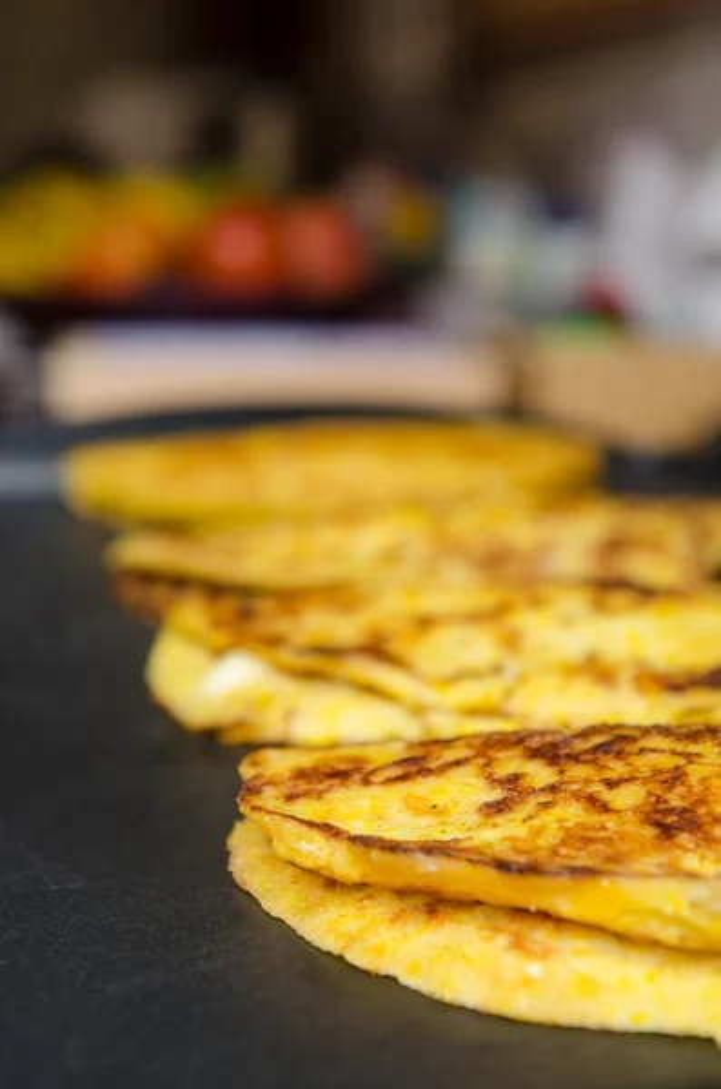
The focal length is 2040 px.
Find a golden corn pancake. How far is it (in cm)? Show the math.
Location: (318, 470)
Edges: (64, 481), (598, 456)
Size in the image = sqrt((598 - 64)^2 + (481 - 456)^2) = 535 px
True size ≈ 14.5 cm
Distance = focal length * true size / size in the image = 2040 * 14.5 / 535 = 55.3 cm
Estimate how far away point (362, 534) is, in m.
0.48
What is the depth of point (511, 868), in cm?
34.7
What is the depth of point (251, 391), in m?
0.72
